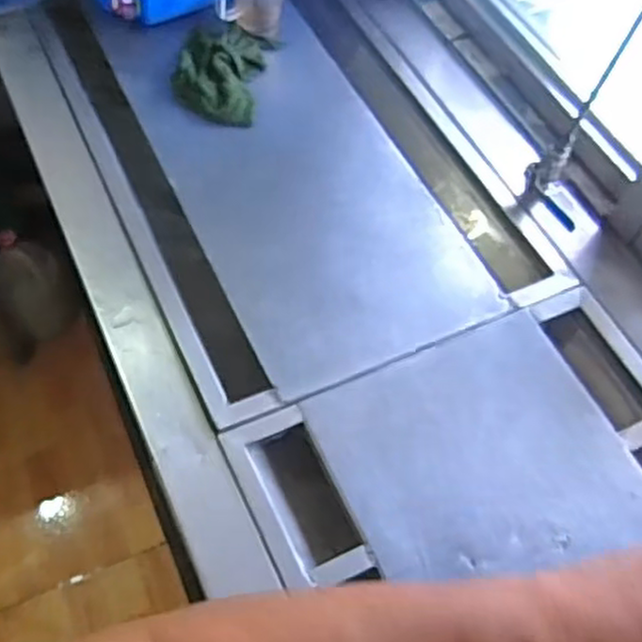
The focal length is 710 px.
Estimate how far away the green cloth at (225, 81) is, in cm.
111.4
